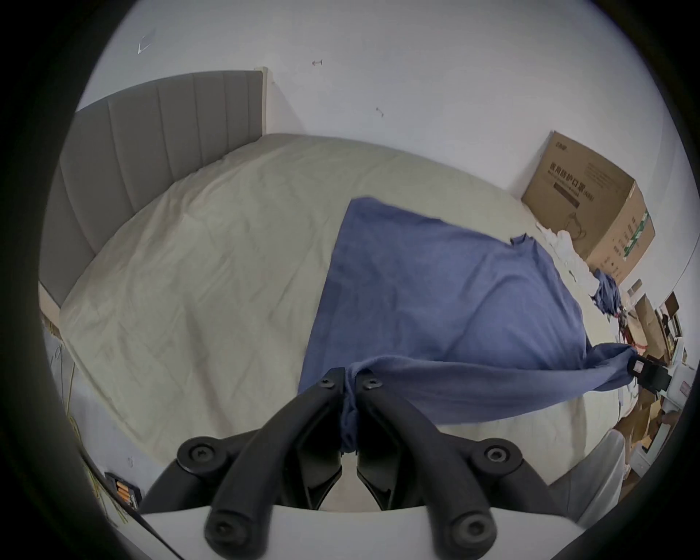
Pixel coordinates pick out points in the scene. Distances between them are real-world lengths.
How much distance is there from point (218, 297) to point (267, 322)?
3.17 inches

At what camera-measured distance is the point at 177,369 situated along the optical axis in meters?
0.16

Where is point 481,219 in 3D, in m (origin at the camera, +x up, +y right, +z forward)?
(0.176, 0.376, 0.503)

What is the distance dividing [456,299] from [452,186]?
21.70 inches

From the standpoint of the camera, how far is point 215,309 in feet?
0.72

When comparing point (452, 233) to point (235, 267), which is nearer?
point (235, 267)

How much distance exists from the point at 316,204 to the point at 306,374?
0.33 m

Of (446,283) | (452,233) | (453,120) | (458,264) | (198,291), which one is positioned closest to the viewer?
(198,291)

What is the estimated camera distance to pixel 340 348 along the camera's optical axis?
0.22 meters

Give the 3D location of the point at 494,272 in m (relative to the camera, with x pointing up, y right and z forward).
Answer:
(0.016, 0.290, 0.352)

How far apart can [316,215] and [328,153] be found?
1.404 ft

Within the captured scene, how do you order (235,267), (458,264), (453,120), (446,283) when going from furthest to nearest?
1. (453,120)
2. (458,264)
3. (446,283)
4. (235,267)

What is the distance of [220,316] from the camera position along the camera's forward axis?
8.53 inches

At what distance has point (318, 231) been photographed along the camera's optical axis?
0.34 metres

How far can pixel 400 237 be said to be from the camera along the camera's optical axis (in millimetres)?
366

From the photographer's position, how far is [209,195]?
1.267 ft

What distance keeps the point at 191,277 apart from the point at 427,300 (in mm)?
346

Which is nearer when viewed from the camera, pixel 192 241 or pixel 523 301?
pixel 192 241

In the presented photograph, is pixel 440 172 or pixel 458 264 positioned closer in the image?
pixel 458 264

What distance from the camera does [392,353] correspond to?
0.731 feet

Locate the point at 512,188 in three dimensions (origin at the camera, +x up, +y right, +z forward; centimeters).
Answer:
(53.4, 93.3, 87.6)

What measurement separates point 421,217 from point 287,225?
268 mm

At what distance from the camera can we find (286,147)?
66.4cm
